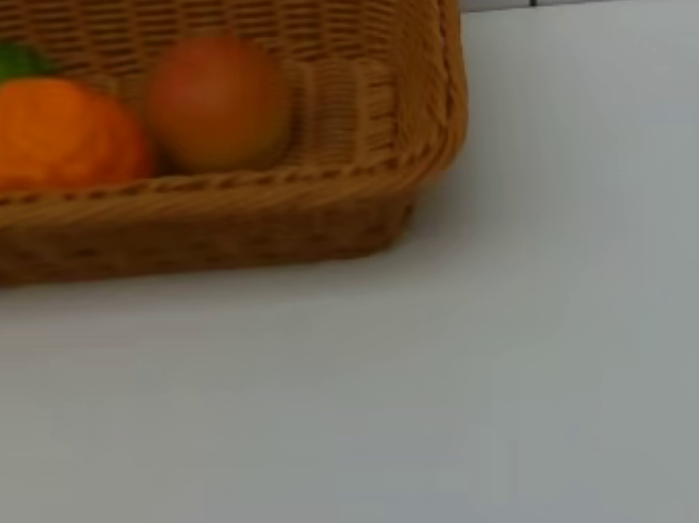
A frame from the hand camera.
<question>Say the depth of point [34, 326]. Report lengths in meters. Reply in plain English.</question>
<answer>Close to 0.540 m.</answer>
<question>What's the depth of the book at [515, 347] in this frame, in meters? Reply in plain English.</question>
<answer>This image doesn't seem to have a book in it.</answer>
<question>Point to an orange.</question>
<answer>[48, 135]</answer>
